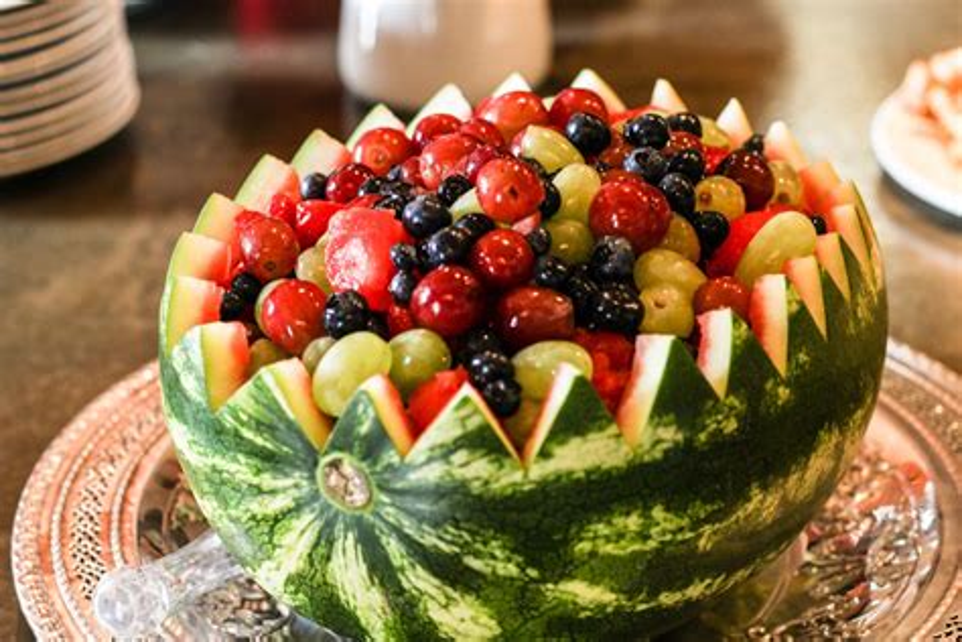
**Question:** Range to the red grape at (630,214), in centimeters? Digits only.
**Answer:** 61.2

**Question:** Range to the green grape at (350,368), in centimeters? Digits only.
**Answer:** 58.4

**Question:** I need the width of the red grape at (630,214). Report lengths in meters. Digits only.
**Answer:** 0.023

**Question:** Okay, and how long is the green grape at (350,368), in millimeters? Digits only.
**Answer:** 25

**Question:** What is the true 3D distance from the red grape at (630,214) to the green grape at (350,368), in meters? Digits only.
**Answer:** 0.094

